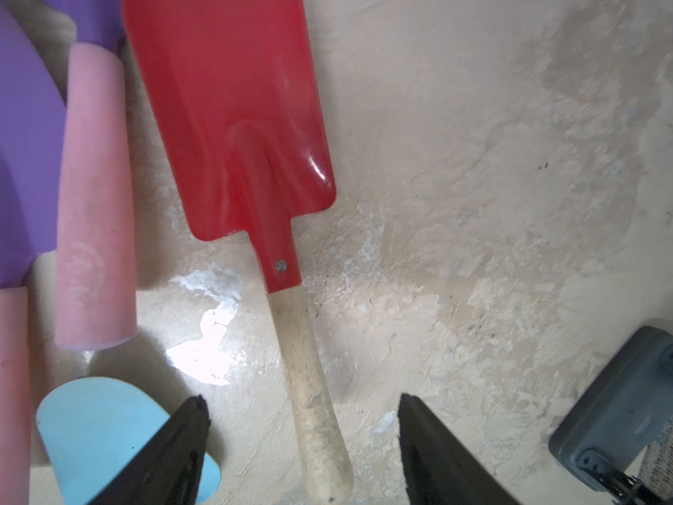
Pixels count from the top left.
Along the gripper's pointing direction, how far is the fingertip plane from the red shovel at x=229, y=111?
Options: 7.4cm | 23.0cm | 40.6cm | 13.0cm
7.4cm
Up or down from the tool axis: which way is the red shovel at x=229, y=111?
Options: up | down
up
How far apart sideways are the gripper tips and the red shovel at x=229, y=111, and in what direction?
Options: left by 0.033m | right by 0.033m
left by 0.033m
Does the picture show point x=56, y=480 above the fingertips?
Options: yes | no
no
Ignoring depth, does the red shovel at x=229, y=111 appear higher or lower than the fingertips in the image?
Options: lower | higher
higher
